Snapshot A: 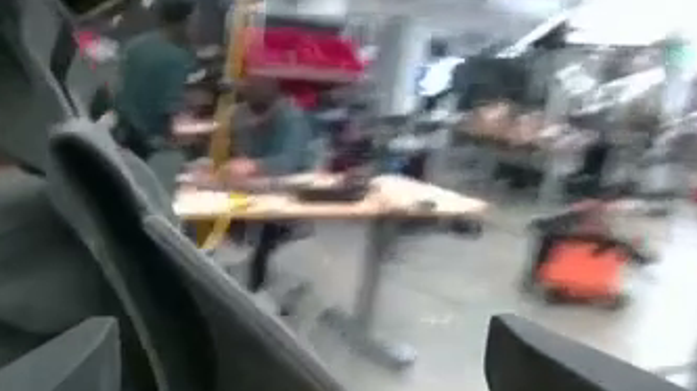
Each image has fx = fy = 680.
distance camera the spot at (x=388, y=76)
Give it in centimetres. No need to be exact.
I'd estimate 593 cm.
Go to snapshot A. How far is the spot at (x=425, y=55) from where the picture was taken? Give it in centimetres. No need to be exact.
Approximately 596 cm.
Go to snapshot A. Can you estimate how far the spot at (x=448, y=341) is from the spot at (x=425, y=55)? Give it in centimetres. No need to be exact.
Just about 300 cm.
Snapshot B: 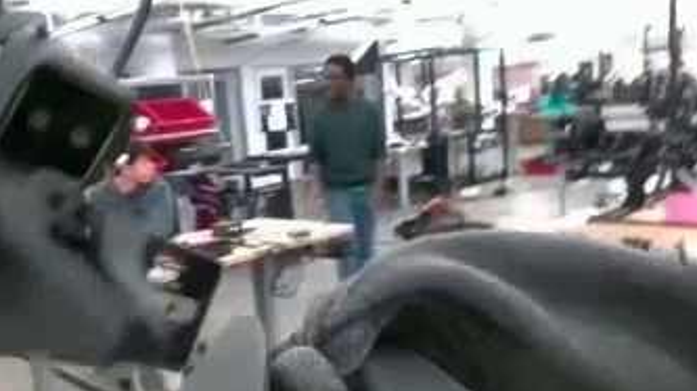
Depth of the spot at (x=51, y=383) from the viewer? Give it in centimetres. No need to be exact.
270 cm from the camera.
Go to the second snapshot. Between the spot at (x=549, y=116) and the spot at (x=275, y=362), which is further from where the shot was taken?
Looks like the spot at (x=549, y=116).
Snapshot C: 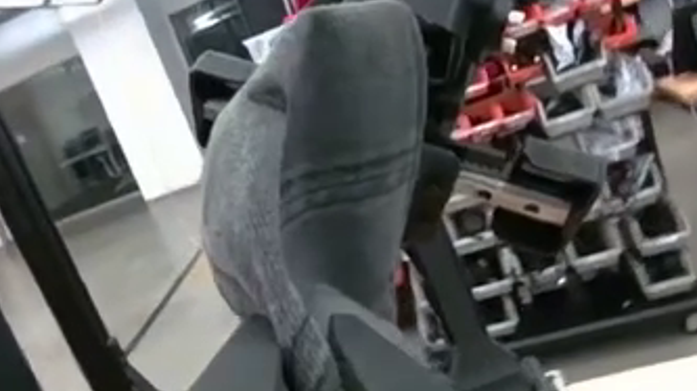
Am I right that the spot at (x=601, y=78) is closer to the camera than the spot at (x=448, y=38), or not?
no
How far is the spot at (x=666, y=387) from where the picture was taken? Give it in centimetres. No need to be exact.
Estimated at 80 cm.
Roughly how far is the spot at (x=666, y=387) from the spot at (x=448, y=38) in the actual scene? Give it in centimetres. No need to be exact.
Straight line: 67 cm.
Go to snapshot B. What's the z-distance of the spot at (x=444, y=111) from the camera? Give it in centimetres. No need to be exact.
Around 603 cm.
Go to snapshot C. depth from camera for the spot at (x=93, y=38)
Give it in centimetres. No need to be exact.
The depth is 535 cm.
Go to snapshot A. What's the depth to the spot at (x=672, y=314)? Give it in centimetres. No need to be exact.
Roughly 454 cm.
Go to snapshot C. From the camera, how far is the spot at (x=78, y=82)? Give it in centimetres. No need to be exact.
I'd estimate 530 cm.
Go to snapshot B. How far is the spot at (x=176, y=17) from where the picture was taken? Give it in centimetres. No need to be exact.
Its depth is about 559 cm.
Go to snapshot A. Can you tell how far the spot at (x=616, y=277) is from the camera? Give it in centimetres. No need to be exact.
I'd estimate 439 cm.
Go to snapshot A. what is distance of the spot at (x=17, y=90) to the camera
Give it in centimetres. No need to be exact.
22 cm.
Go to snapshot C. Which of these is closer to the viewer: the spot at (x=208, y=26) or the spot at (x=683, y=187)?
Pretty sure it's the spot at (x=683, y=187).
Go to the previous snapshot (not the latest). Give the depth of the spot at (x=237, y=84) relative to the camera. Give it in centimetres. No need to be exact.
Somewhere near 580 cm.
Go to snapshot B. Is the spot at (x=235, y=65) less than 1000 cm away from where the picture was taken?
yes
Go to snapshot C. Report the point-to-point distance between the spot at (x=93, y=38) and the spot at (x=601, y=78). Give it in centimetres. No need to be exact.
I get 433 cm.
